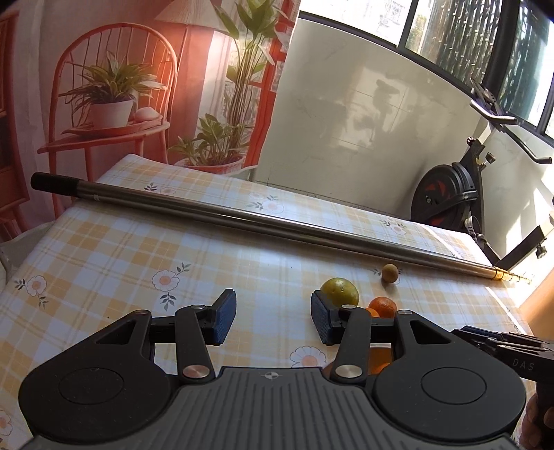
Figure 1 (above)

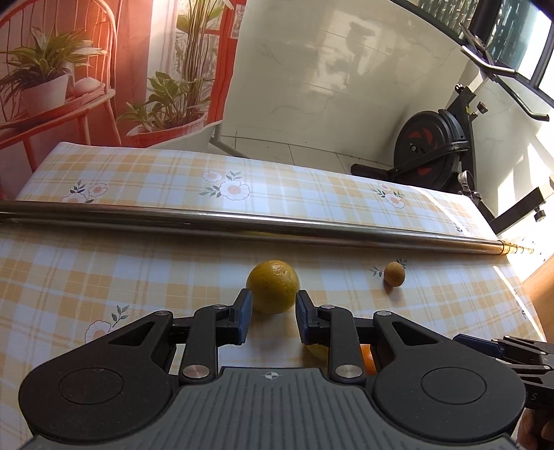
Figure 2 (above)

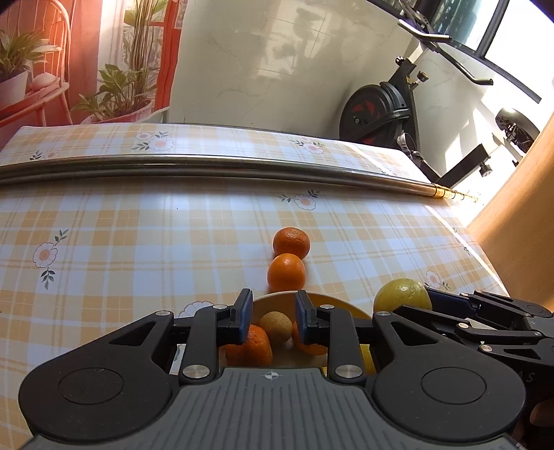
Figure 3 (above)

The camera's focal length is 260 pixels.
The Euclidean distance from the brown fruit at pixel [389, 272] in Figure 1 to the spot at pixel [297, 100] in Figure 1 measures 1142 millimeters.
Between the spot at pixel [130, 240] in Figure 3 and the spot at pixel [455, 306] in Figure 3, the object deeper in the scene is the spot at pixel [130, 240] in Figure 3.
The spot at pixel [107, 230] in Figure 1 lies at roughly 297 millimeters from the camera.
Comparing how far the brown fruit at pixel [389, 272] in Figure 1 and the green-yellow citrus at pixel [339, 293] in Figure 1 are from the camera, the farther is the brown fruit.
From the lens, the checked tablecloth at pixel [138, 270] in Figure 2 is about 219 millimeters away.
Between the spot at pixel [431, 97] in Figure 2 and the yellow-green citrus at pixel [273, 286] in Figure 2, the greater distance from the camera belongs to the spot at pixel [431, 97] in Figure 2.
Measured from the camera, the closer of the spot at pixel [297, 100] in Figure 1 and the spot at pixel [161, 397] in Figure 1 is the spot at pixel [161, 397] in Figure 1.
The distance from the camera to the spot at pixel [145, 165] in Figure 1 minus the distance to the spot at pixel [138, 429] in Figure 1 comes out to 423 millimeters.
